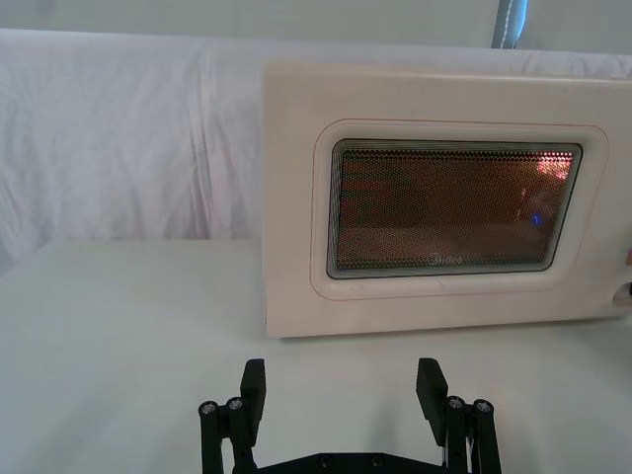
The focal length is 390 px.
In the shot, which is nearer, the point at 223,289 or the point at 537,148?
the point at 537,148

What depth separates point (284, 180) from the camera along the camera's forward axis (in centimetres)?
30.7

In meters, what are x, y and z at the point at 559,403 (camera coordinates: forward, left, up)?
(0.322, -0.200, -0.138)

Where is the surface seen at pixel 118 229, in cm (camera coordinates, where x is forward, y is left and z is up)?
(68.0, 35.1, 1.4)

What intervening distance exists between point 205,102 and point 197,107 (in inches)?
0.65

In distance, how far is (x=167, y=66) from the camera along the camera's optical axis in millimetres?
601

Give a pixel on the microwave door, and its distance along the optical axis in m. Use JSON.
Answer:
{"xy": [297, 197], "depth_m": 0.315}

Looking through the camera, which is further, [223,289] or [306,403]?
[223,289]

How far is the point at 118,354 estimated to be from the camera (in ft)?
1.232

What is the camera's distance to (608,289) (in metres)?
0.413

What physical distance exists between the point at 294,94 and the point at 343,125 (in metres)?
0.043

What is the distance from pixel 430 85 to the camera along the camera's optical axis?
0.297 m

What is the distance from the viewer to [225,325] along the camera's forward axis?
0.423 m

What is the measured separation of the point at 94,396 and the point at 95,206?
43.3 cm

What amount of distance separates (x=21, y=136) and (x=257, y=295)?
18.84 inches

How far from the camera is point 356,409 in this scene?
0.314 meters

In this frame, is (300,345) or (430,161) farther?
(300,345)

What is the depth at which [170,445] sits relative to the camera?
28.2cm
